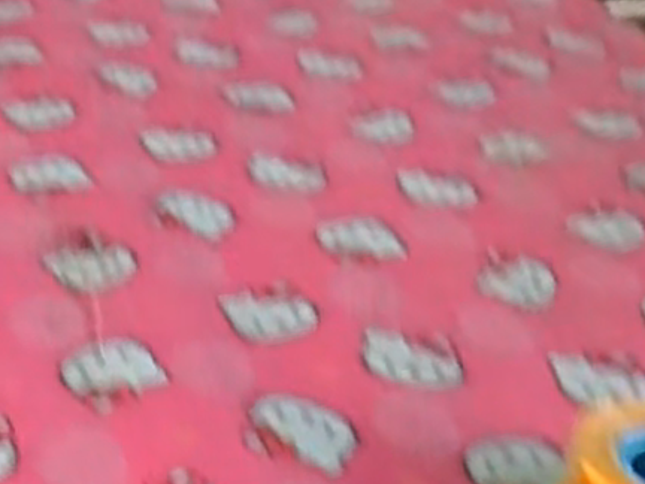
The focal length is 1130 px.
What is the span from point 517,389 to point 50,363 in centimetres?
36.7

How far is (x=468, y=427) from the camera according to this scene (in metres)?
0.866

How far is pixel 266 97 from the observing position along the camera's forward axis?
4.343ft

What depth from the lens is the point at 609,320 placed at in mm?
1022

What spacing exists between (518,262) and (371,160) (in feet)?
0.687

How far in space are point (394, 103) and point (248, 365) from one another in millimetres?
548

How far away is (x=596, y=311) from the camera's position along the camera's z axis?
103.2 centimetres

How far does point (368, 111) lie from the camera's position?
4.338 feet

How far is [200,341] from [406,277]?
0.216 metres

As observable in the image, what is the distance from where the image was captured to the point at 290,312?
3.150ft

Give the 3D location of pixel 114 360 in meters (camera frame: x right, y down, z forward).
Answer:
(-0.164, 0.093, 0.872)

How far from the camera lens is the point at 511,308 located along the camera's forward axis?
101.1cm

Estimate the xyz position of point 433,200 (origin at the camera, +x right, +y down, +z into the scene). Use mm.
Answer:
(106, -38, 1155)

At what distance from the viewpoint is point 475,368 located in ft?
3.058

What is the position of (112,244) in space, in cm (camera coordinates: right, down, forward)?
(-19.0, 0.2, 101.2)

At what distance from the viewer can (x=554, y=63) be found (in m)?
1.504

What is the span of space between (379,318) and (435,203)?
21.2cm
